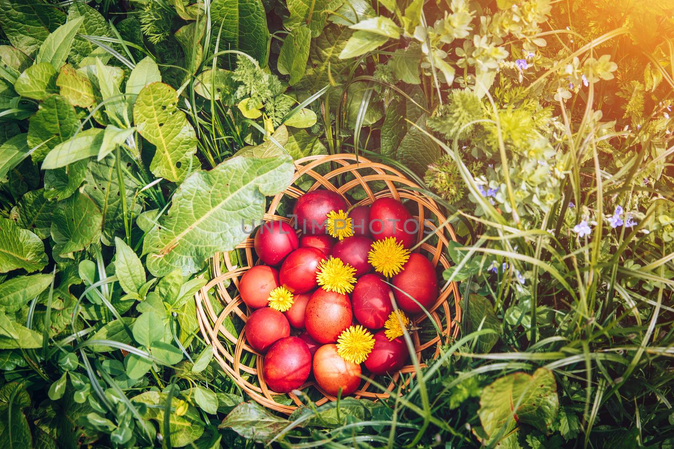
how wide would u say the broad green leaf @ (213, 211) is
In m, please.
0.074 m.
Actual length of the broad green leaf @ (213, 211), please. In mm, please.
160 mm.
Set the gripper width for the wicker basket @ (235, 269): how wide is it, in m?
0.256 m.
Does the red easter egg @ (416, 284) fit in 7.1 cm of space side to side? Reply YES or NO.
YES.
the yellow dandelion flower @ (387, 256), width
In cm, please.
3.9 cm.
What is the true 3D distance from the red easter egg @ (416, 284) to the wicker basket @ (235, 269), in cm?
18.0 cm.
